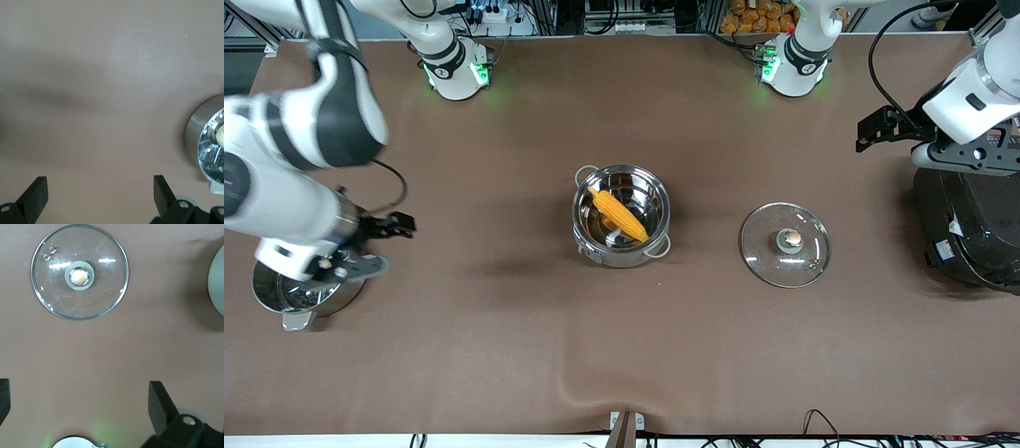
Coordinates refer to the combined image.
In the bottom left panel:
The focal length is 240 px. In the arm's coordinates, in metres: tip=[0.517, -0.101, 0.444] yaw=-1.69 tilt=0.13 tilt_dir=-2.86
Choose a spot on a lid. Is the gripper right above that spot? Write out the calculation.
Lid: at (79, 272)
Spot straight below the gripper: (81, 293)
Gap right in the picture: about -0.003 m
Gap up in the picture: about 0.059 m
Picture right, in the arm's axes = (cos(yaw), sin(yaw)) = (cos(-1.69), sin(-1.69)) = (-0.119, -0.993)
Picture up, in the arm's axes = (-sin(yaw), cos(yaw)) = (0.993, -0.119)
Move = gap right * picture right + gap up * picture up = -0.003 * (-0.119, -0.993) + 0.059 * (0.993, -0.119) = (0.059, -0.004) m
New position = tip + move = (0.517, -0.101) + (0.059, -0.004) = (0.576, -0.105) m
Distance to move = sqrt(0.059^2 + (-0.004)^2) = 0.059 m
Lined up (within 0.02 m)? 0.059 >= 0.02, so no
